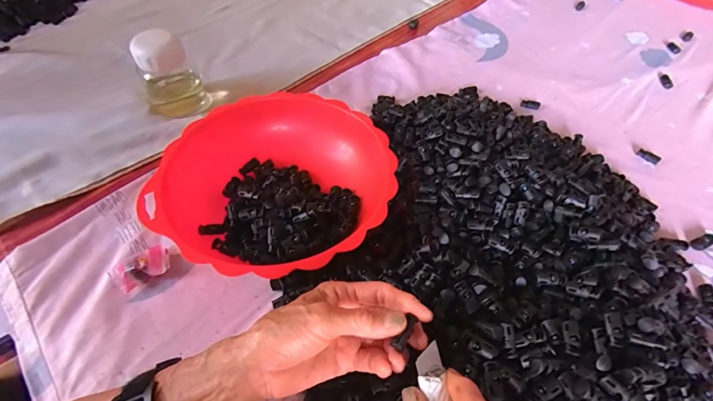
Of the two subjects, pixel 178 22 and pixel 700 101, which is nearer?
pixel 700 101

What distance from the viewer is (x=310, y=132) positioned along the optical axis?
0.448 meters

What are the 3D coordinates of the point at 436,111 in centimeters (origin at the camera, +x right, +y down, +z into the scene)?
(10.6, -11.9, 49.4)

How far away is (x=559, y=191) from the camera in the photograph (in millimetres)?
395

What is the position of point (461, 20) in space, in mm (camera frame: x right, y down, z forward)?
(205, -353, 727)

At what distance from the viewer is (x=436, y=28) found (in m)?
0.696

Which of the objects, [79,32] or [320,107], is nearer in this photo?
[320,107]

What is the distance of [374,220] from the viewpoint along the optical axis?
36.1cm

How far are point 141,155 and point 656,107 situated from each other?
2.520 feet

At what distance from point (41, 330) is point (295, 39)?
0.560m

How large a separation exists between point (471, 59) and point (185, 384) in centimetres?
62.1

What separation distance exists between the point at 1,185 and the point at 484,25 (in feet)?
2.619

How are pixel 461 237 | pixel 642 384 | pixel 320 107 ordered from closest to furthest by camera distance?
pixel 642 384 → pixel 461 237 → pixel 320 107

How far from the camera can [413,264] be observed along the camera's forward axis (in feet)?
1.166

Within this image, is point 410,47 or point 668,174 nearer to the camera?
point 668,174

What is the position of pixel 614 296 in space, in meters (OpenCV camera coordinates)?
(0.222, 0.083, 0.320)

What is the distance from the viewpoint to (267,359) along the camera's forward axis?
257 millimetres

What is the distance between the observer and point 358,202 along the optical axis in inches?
17.07

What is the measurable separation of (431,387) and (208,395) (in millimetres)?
156

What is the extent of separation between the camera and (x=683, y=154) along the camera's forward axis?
1.705ft

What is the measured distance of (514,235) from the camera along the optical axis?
39.0 cm

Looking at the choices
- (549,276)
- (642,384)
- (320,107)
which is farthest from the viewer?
(320,107)

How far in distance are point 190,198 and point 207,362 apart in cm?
18.9
